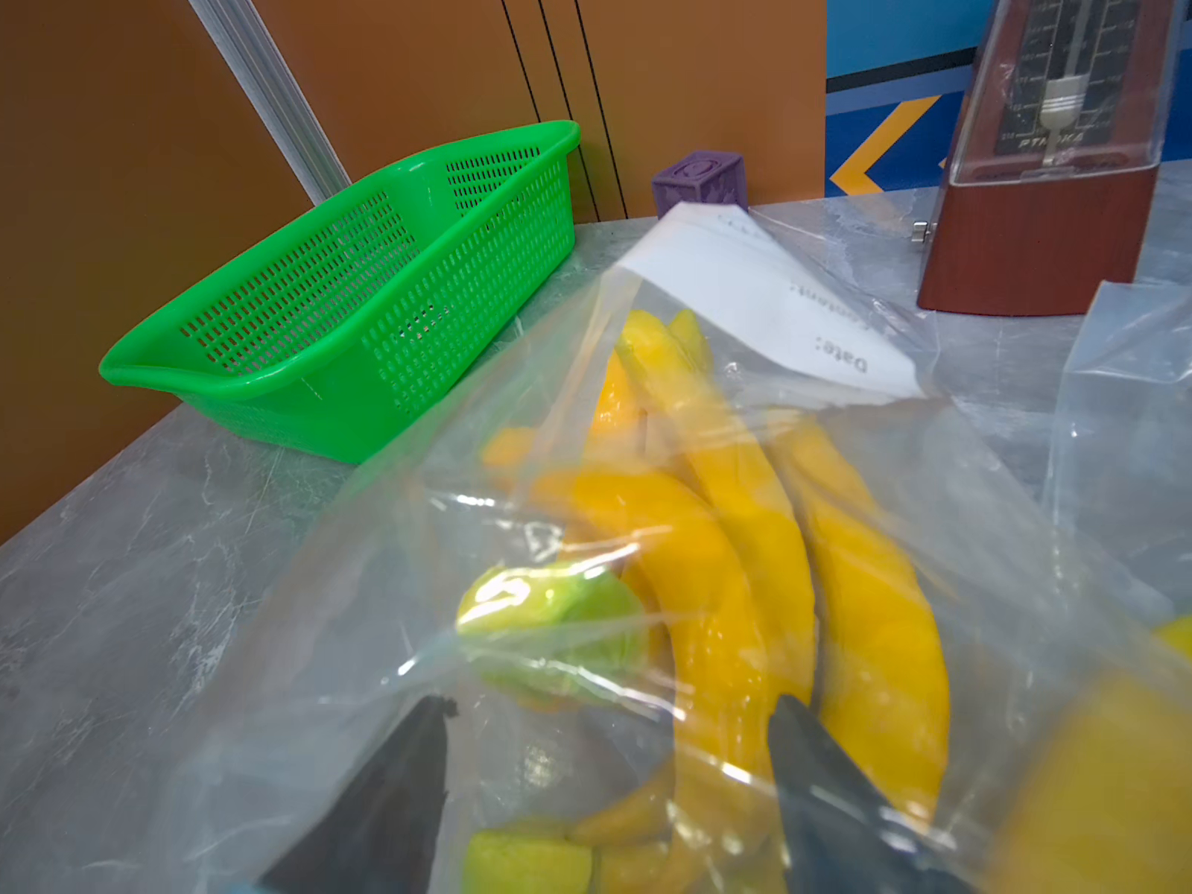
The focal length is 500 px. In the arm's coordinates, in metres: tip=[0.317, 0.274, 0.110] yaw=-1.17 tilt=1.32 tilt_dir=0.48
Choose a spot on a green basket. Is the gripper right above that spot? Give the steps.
Green basket: pixel (319, 343)
Where the gripper would land: (699, 851)
Error right in the image ≈ -0.165 m
Error up in the image ≈ 0.195 m
Image right, in the arm's axes = (cos(yaw), sin(yaw)) = (cos(-1.17), sin(-1.17)) = (0.390, -0.921)
Image up, in the arm's axes = (-sin(yaw), cos(yaw)) = (0.921, 0.390)
Move = error right × image right + error up × image up = -0.165 × (0.390, -0.921) + 0.195 × (0.921, 0.390) = (0.115, 0.228) m
New position = tip + move = (0.317, 0.274) + (0.115, 0.228) = (0.432, 0.502) m
Length of the move = √(0.115² + 0.228²) = 0.255 m
Lined up (within 0.02 m)? 0.255 ≥ 0.02, so no
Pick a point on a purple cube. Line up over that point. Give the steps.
Purple cube: pixel (706, 178)
Where the gripper would land: (699, 851)
Error right in the image ≈ 0.064 m
Error up in the image ≈ 0.395 m
Image right, in the arm's axes = (cos(yaw), sin(yaw)) = (cos(-1.17), sin(-1.17)) = (0.390, -0.921)
Image up, in the arm's axes = (-sin(yaw), cos(yaw)) = (0.921, 0.390)
Move = error right × image right + error up × image up = 0.064 × (0.390, -0.921) + 0.395 × (0.921, 0.390) = (0.389, 0.095) m
New position = tip + move = (0.317, 0.274) + (0.389, 0.095) = (0.706, 0.369) m
Length of the move = √(0.389² + 0.095²) = 0.400 m
Lined up before moving (within 0.02 m)? 0.400 ≥ 0.02, so no
